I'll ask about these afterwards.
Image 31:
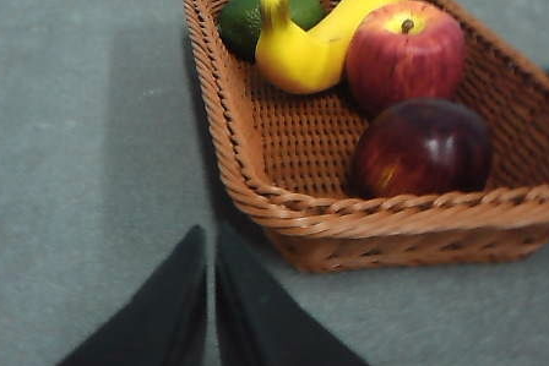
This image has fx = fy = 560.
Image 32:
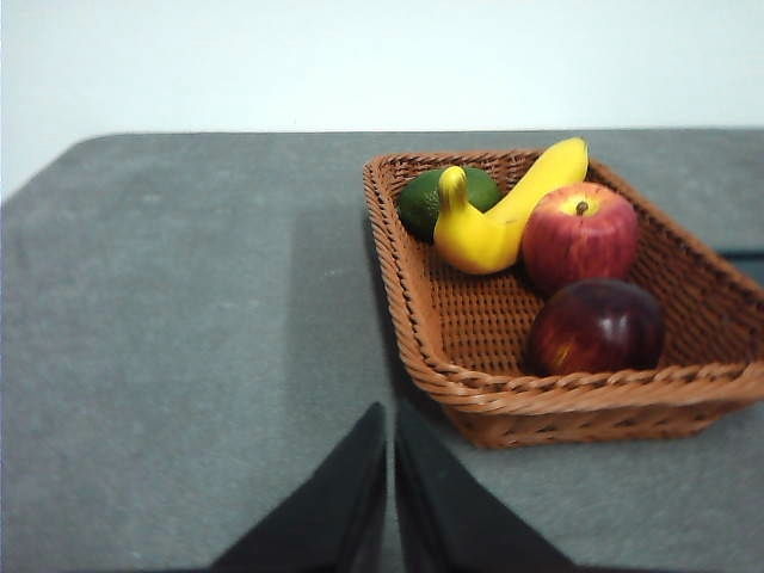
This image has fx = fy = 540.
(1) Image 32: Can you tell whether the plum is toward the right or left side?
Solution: Right.
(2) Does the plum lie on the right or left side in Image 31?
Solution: Right.
